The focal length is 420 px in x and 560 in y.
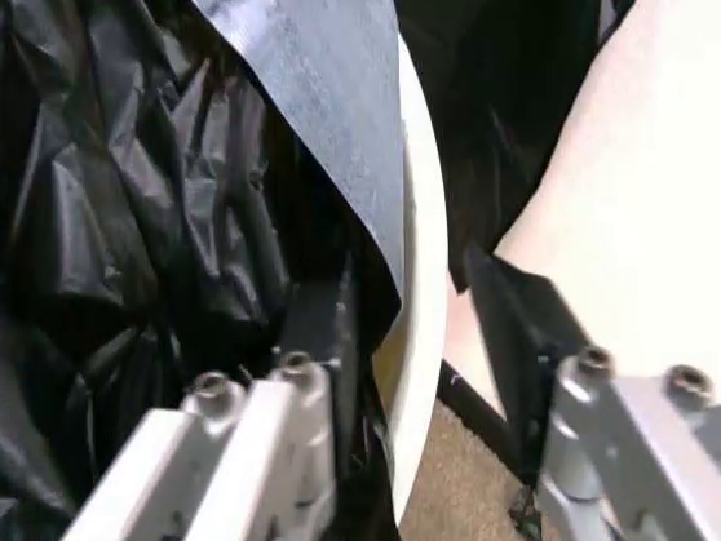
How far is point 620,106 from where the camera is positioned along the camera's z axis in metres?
0.339

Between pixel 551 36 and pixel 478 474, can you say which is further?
pixel 478 474

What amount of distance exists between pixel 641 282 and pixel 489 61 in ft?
0.696

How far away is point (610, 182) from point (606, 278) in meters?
0.076

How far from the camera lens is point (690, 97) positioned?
310mm

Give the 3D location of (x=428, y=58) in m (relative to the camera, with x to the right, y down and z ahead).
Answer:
(0.067, -0.157, 0.409)

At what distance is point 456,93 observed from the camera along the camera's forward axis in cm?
40.9

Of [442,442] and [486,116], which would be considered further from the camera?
[442,442]

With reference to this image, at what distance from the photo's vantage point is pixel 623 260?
38.7cm

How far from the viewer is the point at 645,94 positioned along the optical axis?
326mm

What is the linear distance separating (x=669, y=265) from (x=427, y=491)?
339 mm

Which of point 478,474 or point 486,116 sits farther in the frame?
point 478,474

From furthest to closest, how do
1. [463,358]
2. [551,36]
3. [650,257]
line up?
1. [463,358]
2. [650,257]
3. [551,36]

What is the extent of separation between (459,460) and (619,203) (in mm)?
332

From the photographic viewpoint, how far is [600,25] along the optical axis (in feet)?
0.847

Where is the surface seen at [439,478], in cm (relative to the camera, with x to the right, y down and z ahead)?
(10.6, 20.9, 55.4)

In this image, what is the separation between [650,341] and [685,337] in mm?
29

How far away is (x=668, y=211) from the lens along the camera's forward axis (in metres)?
0.350

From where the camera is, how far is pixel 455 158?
0.416 m

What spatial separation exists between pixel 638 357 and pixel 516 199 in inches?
8.00

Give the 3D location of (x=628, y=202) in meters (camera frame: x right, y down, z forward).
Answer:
(0.240, -0.046, 0.364)

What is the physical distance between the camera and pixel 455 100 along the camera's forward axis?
41.2cm

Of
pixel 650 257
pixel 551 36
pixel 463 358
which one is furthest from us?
pixel 463 358
